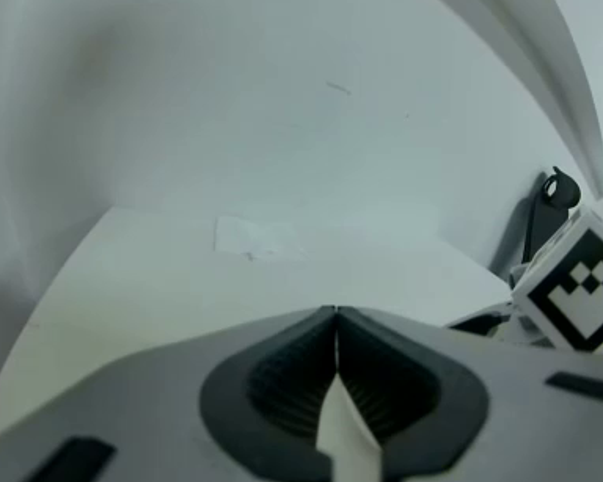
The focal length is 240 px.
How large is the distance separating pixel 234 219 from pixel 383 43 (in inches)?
17.01

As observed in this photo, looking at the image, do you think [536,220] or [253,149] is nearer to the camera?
[253,149]

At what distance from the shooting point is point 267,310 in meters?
0.283

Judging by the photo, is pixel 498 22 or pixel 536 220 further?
pixel 536 220

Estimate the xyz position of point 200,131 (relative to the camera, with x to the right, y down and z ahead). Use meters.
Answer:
(-0.164, -0.165, 0.338)

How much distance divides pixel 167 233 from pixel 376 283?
1.089ft

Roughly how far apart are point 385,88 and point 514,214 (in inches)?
35.17

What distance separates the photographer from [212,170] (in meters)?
0.377

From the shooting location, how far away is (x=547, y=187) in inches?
28.40

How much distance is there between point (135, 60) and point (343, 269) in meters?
0.454

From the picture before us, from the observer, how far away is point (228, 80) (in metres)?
0.307

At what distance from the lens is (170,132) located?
12.89 inches

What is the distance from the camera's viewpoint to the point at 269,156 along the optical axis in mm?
390

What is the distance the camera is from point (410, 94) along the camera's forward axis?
389mm

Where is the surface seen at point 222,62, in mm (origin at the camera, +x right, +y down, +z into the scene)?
(-130, -260, 289)

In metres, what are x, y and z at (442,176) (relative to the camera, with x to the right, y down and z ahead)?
(0.364, -0.158, 0.530)

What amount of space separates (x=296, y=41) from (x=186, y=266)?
370 mm

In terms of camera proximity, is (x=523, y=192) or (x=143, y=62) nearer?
(x=143, y=62)

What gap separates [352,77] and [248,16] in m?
0.203

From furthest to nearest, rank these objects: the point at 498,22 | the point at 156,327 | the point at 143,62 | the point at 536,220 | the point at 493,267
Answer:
1. the point at 493,267
2. the point at 536,220
3. the point at 498,22
4. the point at 143,62
5. the point at 156,327

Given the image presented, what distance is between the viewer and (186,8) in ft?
0.756

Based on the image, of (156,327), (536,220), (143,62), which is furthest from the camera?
(536,220)

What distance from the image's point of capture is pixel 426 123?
1.425 feet
